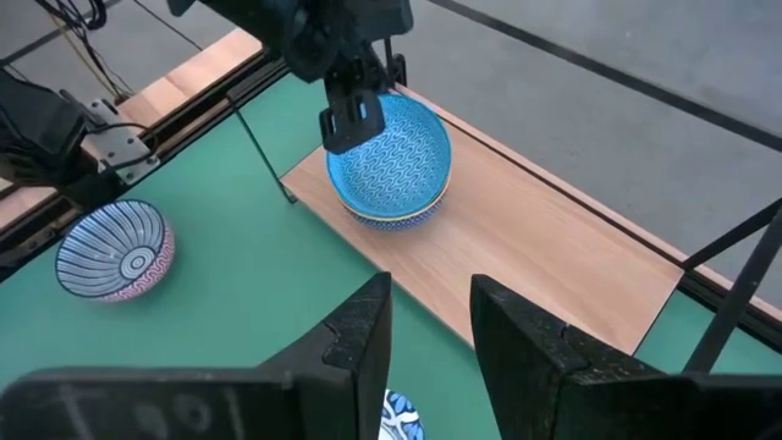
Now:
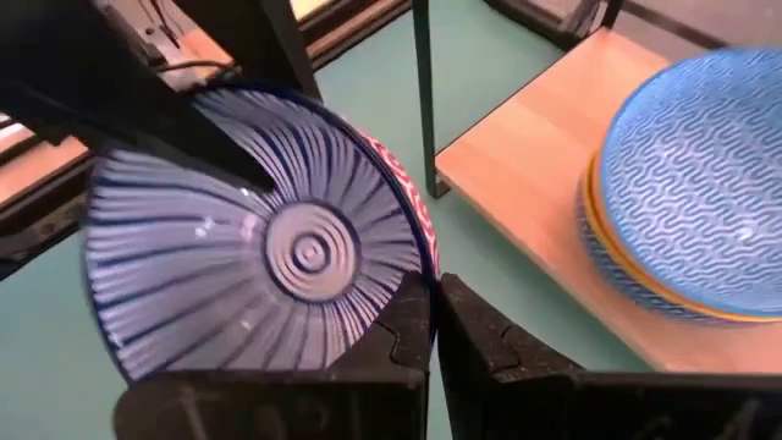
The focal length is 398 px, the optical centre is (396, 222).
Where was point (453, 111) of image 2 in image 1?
[305, 150]
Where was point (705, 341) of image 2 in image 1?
[416, 266]
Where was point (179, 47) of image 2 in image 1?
[116, 112]
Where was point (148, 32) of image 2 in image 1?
[98, 109]
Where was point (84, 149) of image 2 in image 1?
[56, 191]
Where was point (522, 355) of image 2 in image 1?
on the gripper
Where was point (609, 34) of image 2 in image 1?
hidden
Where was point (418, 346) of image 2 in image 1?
on the gripper
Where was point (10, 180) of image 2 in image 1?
[3, 215]
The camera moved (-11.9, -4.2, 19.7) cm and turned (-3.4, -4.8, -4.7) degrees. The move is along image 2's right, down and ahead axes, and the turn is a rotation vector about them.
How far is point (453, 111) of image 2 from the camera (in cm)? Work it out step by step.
Match in image 1: (305, 150)
Lens distortion: small
With the camera's turn undone = (305, 150) rotated by (3.4, 4.8, 4.7) degrees = (346, 121)
Disparity in x = 346 - 453 = -107 px
Pixels from centre = 346 - 396 = -50 px
Depth = (focal length * move right - pixels from centre * move ahead) / disparity = (398 * (-11.9) - (-50) * 19.7) / (-107) = (-4736.2 - (-985)) / (-107) = -3751.2 / (-107) = 35.1 cm
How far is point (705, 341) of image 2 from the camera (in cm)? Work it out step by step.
Match in image 1: (416, 266)
Lens distortion: small
With the camera's turn undone = (416, 266) rotated by (3.4, 4.8, 4.7) degrees = (447, 245)
Disparity in x = 447 - 705 = -258 px
Pixels from centre = 447 - 396 = 51 px
Depth = (focal length * move right - pixels from centre * move ahead) / disparity = (398 * (-11.9) - 51 * 19.7) / (-258) = (-4736.2 - 1004.7) / (-258) = -5740.9 / (-258) = 22.3 cm
